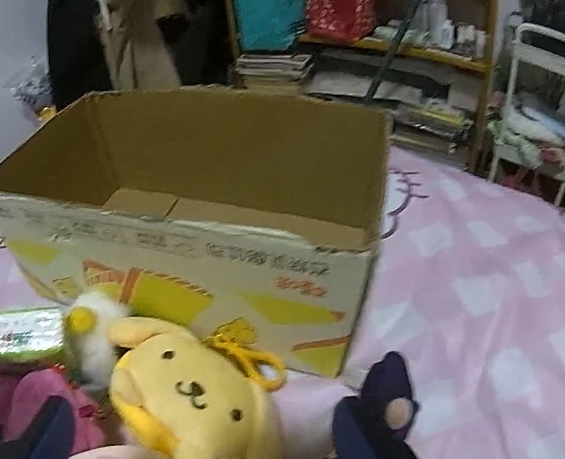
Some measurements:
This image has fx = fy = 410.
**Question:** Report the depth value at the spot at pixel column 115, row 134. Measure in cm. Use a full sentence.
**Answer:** Measured from the camera, the spot at pixel column 115, row 134 is 33.2 cm away.

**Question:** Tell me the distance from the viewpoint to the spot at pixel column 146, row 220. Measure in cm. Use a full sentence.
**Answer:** The spot at pixel column 146, row 220 lies at roughly 18.1 cm from the camera.

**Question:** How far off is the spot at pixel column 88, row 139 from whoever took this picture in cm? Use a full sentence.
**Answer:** From the lens, the spot at pixel column 88, row 139 is about 32.2 cm away.

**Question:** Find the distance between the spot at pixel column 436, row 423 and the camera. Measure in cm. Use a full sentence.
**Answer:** The scene depth at the spot at pixel column 436, row 423 is 21.5 cm.

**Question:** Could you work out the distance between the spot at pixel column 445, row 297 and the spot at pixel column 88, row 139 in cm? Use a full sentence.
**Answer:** A string stretched from the spot at pixel column 445, row 297 to the spot at pixel column 88, row 139 would measure 31.9 cm.

